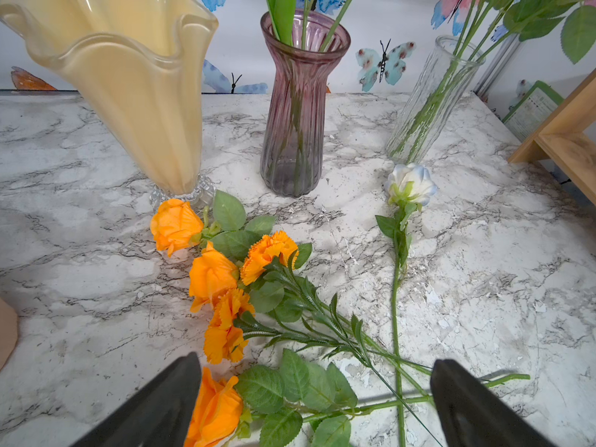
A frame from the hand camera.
which is closer to the gripper's fingertips, the large leaf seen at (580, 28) or the orange rose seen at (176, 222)? give the object's name.
orange rose
The orange marigold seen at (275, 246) stays where it is. Does the large leaf need to be moved left or right to reach it?
left
Which way does the large leaf have to go in the picture to reach the orange marigold? Up or down?
down
